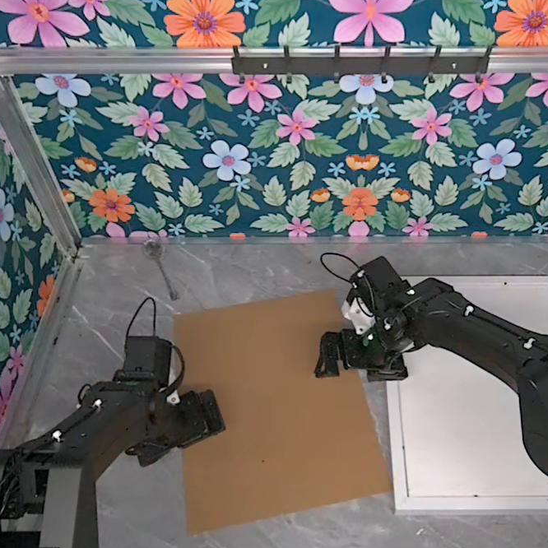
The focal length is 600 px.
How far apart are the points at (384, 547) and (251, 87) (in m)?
0.749
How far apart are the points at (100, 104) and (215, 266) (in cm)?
35.5
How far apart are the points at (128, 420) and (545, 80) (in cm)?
82.6
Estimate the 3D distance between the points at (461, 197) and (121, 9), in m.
0.678
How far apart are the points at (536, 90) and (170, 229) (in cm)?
74.0
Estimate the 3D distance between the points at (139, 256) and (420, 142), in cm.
58.7
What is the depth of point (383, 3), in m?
0.890
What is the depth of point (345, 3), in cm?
88.9
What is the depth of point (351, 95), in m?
1.015
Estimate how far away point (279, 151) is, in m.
1.102
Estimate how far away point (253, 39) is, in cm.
93.4
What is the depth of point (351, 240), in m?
1.244
